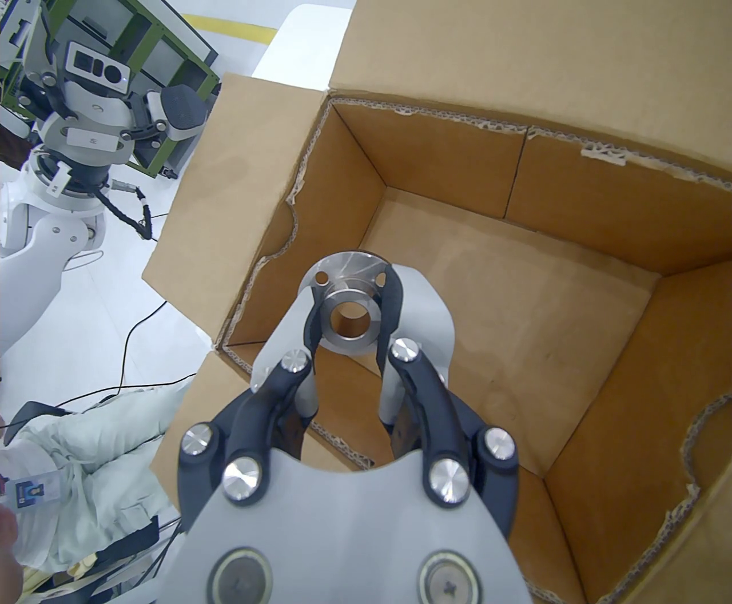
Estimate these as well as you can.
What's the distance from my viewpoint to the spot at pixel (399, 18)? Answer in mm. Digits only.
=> 175
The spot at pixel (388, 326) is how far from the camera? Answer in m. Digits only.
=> 0.107
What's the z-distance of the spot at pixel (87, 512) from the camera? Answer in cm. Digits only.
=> 62.4
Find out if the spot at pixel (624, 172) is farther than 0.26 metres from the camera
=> No
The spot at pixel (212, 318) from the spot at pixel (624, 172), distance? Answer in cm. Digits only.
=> 30.8
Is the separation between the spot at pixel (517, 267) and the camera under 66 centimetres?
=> Yes
